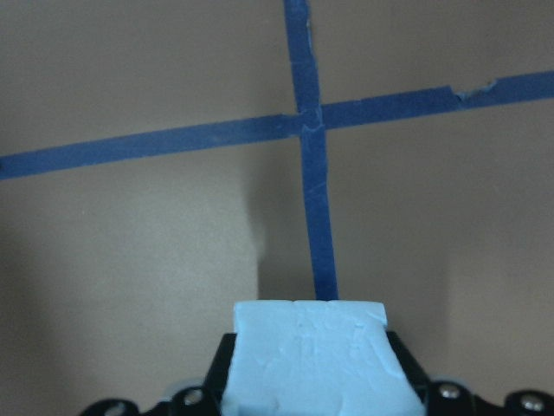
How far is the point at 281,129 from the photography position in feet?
0.533

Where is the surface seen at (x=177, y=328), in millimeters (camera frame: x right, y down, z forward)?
(-48, 57, 192)

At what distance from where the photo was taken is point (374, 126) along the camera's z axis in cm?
15.9

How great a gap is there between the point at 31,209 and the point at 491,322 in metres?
0.212

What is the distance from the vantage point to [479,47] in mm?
148

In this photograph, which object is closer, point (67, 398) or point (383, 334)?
point (383, 334)

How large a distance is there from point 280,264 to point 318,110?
6.8cm

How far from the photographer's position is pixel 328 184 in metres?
0.167

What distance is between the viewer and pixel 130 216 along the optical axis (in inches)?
7.03

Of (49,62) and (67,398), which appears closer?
(49,62)

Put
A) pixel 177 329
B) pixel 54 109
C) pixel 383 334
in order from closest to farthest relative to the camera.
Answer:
pixel 383 334, pixel 54 109, pixel 177 329

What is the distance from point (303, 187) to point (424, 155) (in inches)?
1.96

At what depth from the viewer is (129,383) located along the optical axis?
20.3cm

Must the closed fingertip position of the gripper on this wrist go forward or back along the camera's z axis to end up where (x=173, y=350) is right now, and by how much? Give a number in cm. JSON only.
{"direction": "forward", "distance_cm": 3.5}

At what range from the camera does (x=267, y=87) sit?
159 mm

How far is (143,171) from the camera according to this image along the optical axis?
6.79 inches

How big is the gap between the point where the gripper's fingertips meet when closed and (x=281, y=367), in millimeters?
33

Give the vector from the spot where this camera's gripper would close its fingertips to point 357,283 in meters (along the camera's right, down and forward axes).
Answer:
(0.023, -0.024, 0.017)

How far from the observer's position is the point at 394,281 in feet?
0.576

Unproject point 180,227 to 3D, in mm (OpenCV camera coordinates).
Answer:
(-43, 9, 178)

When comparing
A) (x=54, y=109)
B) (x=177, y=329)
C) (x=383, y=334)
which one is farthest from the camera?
(x=177, y=329)

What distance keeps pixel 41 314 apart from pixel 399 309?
171 millimetres

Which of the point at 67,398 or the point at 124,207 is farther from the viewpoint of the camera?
the point at 67,398

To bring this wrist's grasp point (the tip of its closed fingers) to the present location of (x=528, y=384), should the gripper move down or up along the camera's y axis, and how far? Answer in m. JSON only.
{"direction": "down", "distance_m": 0.023}

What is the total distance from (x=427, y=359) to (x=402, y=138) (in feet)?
0.334

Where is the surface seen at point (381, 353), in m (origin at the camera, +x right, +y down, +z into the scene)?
(0.034, 0.049, 0.135)

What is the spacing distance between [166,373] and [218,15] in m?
0.165
